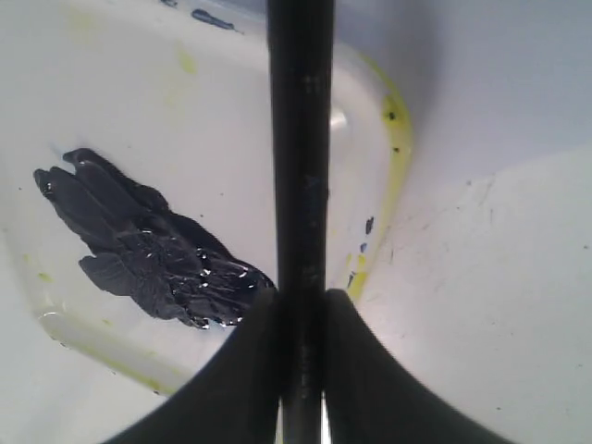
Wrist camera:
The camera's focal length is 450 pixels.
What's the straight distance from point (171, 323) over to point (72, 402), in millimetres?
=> 246 mm.
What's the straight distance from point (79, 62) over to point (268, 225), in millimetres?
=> 92 mm.
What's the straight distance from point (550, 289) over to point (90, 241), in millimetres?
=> 207 mm.
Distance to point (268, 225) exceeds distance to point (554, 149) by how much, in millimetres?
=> 57 mm.
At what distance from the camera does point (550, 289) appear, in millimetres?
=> 144 mm.
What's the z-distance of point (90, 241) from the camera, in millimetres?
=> 236 mm.
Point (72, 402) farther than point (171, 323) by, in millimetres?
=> 168 mm.
